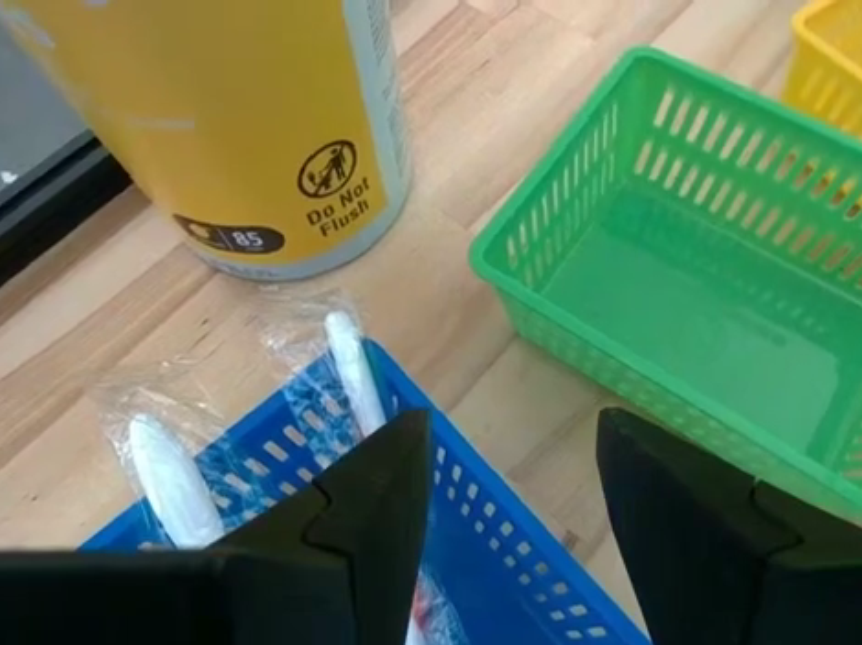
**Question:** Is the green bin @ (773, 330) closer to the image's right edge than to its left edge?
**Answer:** yes

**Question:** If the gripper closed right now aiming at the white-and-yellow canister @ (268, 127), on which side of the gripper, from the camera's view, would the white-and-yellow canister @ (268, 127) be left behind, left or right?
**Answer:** left

